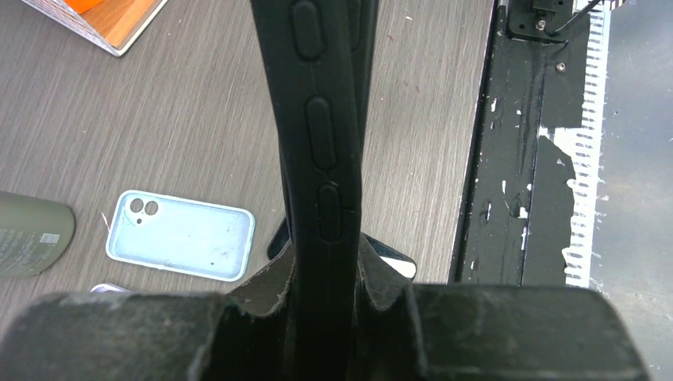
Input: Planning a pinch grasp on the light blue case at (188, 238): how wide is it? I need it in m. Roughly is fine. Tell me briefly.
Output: Roughly 0.08 meters.
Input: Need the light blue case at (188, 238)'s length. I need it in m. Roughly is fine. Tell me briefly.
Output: Approximately 0.16 meters.
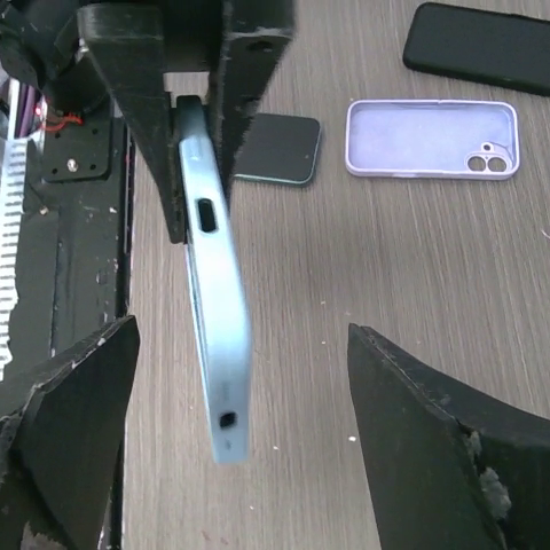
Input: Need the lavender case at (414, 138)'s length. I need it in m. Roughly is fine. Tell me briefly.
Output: Approximately 0.15 meters.
